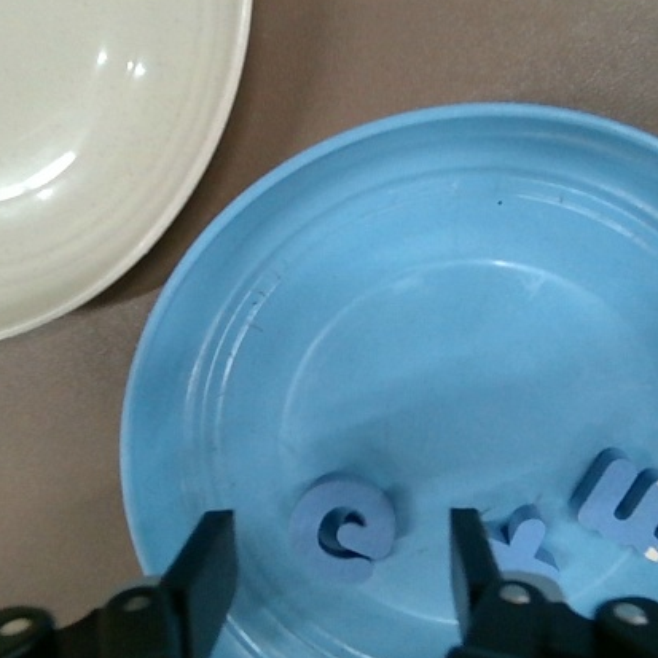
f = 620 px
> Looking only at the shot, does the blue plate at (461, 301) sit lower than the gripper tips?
No.
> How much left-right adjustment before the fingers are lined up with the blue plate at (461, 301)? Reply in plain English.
Lining my fingers up with the blue plate takes a sideways move of 0.034 meters to the right.
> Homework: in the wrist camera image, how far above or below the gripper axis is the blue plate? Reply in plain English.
Seen from the wrist camera, the blue plate sits off the gripper axis vertically, at 0.061 meters up.
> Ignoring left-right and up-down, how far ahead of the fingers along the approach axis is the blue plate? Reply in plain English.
Along the tool axis, the blue plate sits beyond the tool tip by 0.022 meters.
